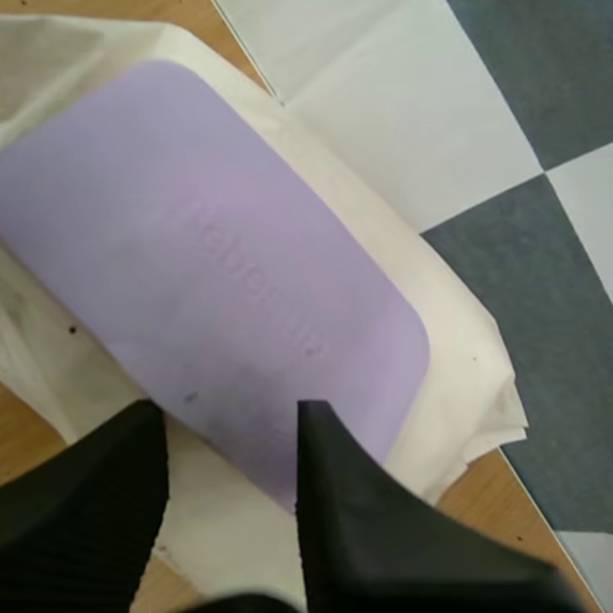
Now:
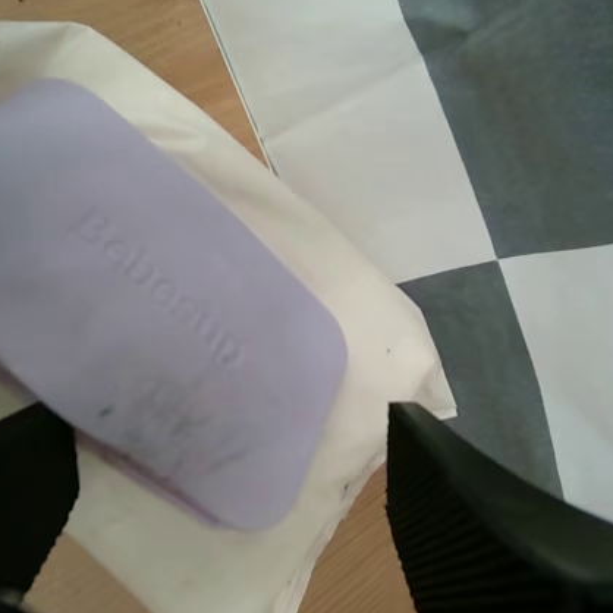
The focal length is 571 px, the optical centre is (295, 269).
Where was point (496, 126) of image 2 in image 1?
[519, 26]
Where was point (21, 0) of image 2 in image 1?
[23, 3]
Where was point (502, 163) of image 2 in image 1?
[532, 64]
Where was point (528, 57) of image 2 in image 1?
out of view
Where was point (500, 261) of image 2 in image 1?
[548, 173]
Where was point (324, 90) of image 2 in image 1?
[335, 35]
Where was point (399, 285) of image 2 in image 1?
[446, 222]
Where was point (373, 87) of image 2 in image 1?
[383, 20]
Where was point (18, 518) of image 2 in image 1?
on the gripper
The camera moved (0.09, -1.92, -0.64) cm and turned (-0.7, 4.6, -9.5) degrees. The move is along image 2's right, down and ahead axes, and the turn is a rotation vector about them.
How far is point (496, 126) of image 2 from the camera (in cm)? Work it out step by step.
Match in image 1: (519, 26)
Lens distortion: small
Without the rotation = (519, 26) rotated by (0.7, -4.6, 9.5) degrees = (505, 61)
Disparity in y = 61 - 126 = -65 px
Pixels from centre = 61 - 269 = -208 px
Depth = (focal length * move down - pixels from centre * move ahead) / disparity = (571 * (-1.92) - (-208) * (-0.64)) / (-65) = (-1096.32 - 133.12) / (-65) = -1229.44 / (-65) = 18.9 cm
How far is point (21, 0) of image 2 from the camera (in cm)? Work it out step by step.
Match in image 1: (23, 3)
Lens distortion: small
Without the rotation = (23, 3) rotated by (0.7, -4.6, 9.5) degrees = (14, -64)
Disparity in y = -64 - 0 = -64 px
Pixels from centre = -64 - 269 = -333 px
Depth = (focal length * move down - pixels from centre * move ahead) / disparity = (571 * (-1.92) - (-333) * (-0.64)) / (-64) = (-1096.32 - 213.12) / (-64) = -1309.44 / (-64) = 20.5 cm
